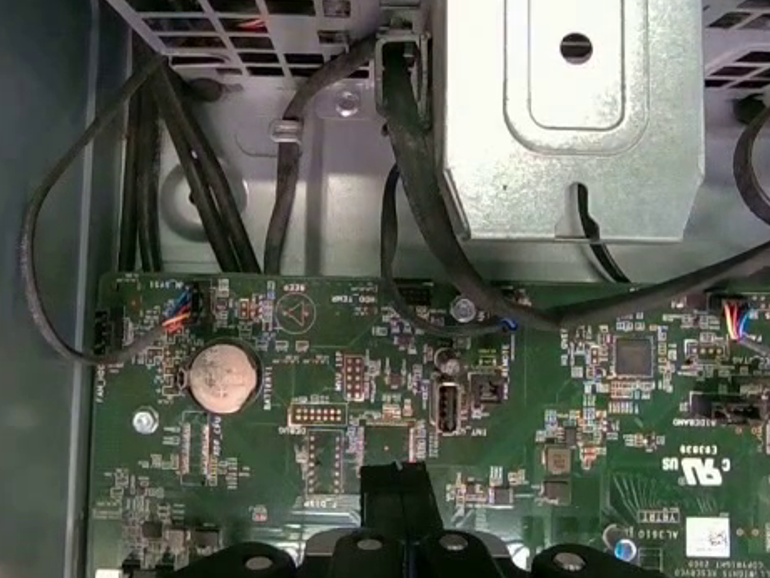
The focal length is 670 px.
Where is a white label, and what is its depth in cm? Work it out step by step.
Location: (705, 533)
Edge pixels: (687, 537), (729, 537)
Size in the image = 729 - 687 = 42 px
True size ~ 1.3 cm
Distance = focal length * true size / size in the image = 670 * 1.3 / 42 = 20.7 cm
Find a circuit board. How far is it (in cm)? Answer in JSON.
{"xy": [642, 438], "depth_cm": 19.8}
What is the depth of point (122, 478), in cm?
19.7
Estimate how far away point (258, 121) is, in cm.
22.2
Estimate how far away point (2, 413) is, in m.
0.154
